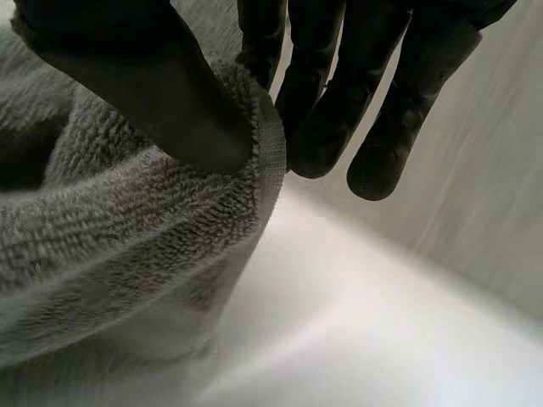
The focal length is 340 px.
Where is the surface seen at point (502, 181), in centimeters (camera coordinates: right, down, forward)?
(37.0, -3.0, 52.3)

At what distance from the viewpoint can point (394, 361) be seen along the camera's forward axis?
1.160 feet

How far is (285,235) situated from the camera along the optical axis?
0.571m

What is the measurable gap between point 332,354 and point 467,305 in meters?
0.279

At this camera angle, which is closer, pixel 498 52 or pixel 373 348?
pixel 373 348

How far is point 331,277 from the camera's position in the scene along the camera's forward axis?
0.478 metres

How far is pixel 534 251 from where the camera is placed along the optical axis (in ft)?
1.637

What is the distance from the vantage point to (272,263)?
0.475 metres

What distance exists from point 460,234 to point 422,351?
10.69 inches

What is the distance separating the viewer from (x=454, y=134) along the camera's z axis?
569 mm

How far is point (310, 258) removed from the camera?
0.514 m

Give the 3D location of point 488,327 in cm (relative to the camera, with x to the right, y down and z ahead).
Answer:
(30.4, 17.6, 45.7)

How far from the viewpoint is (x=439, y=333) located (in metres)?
0.416

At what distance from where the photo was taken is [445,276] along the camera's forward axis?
570 millimetres

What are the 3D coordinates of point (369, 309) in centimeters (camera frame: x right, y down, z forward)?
(12.9, 14.0, 42.7)

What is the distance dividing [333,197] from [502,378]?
1.472 ft

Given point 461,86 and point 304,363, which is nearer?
point 304,363

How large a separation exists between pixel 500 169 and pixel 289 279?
38.1cm

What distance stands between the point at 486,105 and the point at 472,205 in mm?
164

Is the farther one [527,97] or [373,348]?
[527,97]

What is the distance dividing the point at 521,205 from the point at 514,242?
59 millimetres
